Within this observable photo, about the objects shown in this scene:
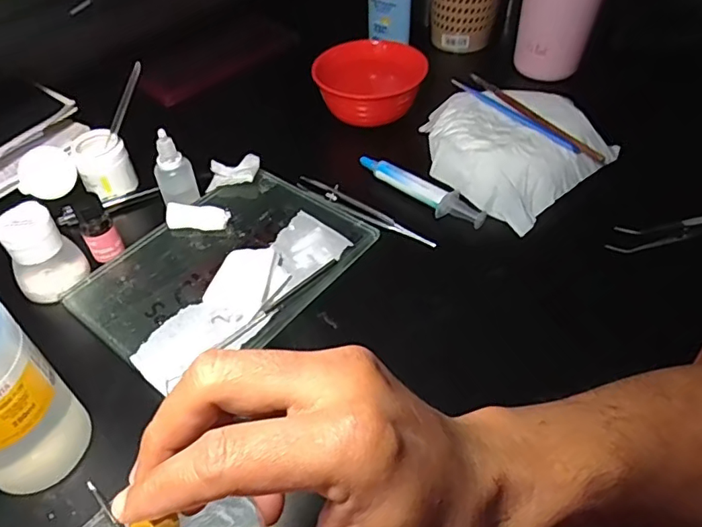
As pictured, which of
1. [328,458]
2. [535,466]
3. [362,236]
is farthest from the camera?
[362,236]

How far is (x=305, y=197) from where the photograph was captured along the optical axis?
463 millimetres

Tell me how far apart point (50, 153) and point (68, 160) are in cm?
1.5

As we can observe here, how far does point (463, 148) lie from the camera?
1.485 feet

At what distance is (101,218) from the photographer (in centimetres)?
40.4

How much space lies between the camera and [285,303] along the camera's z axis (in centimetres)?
38.3

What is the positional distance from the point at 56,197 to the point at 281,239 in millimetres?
200

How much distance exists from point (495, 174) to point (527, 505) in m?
0.291

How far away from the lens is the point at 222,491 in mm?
160

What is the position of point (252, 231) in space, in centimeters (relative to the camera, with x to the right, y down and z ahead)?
(-8.0, -2.6, 43.5)

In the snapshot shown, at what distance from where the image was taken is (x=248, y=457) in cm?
16.0

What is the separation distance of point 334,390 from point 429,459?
0.039 metres

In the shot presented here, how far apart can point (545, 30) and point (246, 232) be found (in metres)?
0.370

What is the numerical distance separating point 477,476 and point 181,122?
0.493m

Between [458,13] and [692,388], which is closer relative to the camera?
[692,388]

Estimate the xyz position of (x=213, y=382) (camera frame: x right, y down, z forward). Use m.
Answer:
(-0.046, 0.040, 0.178)

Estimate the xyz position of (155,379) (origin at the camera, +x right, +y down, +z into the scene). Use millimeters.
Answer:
(-125, 74, 339)

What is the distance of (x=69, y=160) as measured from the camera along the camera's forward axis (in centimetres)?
44.9

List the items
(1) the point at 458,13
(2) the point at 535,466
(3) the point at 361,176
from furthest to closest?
(1) the point at 458,13
(3) the point at 361,176
(2) the point at 535,466

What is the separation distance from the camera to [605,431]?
22.8 centimetres

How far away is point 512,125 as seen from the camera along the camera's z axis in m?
0.473

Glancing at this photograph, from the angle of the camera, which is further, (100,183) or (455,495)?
(100,183)

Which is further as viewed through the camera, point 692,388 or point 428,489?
point 692,388
